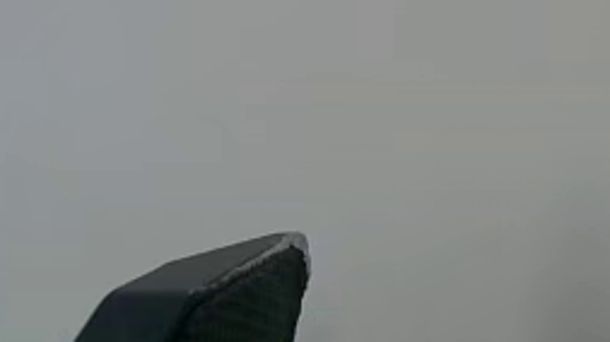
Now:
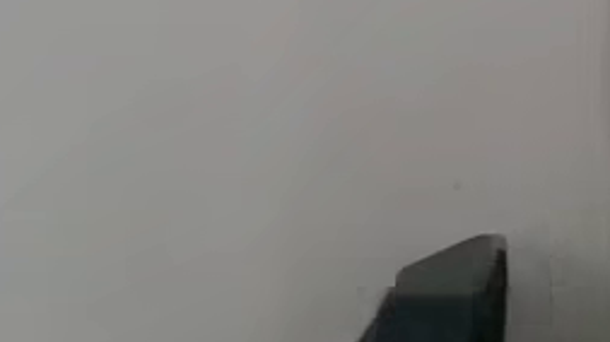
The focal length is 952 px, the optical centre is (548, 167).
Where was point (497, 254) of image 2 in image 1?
on the gripper
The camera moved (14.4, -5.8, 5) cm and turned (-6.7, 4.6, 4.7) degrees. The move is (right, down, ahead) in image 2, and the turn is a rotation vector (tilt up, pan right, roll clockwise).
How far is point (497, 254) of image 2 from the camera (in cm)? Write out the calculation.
Same point in image 1: it moves with the camera, so can't triangulate
Depth by eye ≈ 8.8 cm
